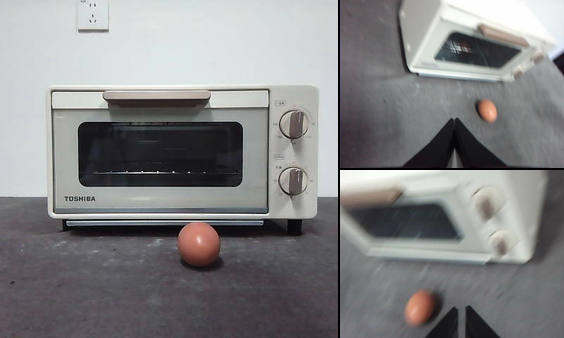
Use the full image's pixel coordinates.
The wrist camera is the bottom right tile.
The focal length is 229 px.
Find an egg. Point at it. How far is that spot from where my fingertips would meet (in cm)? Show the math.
Where the fingertips would meet: at (462, 313), depth ≈ 12.3 cm
Egg: at (419, 308), depth ≈ 36.1 cm
Forward = object depth - fingertip depth = 36.1 - 12.3 = 23.8 cm
Right of the fingertips ≈ -6.5 cm
Down from the fingertips ≈ 4.9 cm
Distance = √(forward² + right² + down²) = √(23.8² + (-6.5)² + 4.9²) = 25.2 cm
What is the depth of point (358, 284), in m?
0.51
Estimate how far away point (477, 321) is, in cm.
10.1
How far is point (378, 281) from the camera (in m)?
0.49
